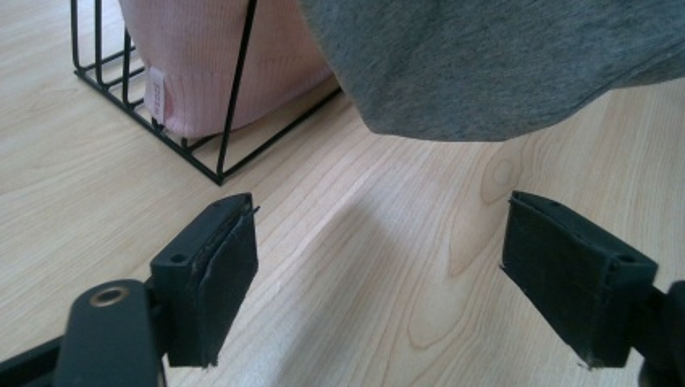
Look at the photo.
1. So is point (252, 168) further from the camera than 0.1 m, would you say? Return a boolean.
true
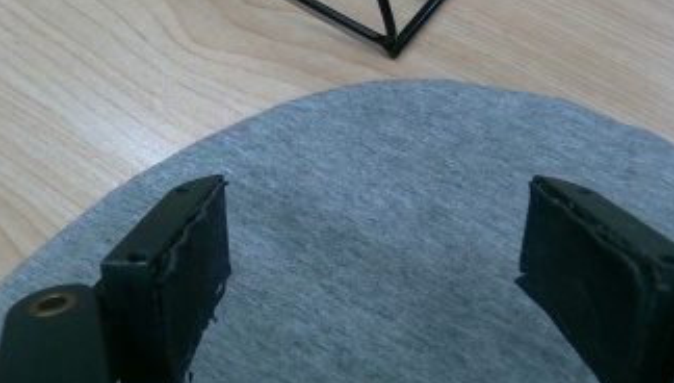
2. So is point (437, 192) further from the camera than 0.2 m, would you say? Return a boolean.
false
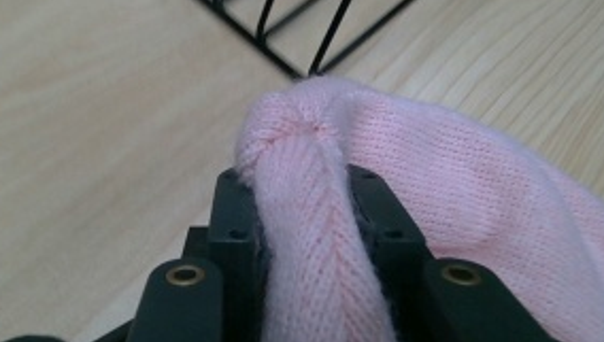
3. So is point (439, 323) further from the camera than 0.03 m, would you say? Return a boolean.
true
